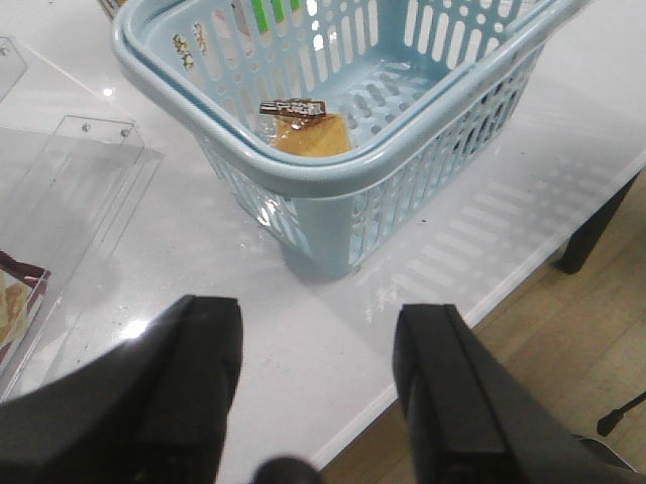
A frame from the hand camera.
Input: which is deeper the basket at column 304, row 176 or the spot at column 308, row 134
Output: The spot at column 308, row 134.
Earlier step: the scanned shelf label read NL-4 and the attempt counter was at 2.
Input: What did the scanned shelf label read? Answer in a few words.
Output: NL-4
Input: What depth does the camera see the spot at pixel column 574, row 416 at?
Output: Approximately 106.0 cm.
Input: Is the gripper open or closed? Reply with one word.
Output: Open
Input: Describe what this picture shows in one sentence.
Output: A black gripper is over a white table holding a light blue plastic basket with a brown and gold item inside, and a clear plastic container sits to the left.
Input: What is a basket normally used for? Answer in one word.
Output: Storage
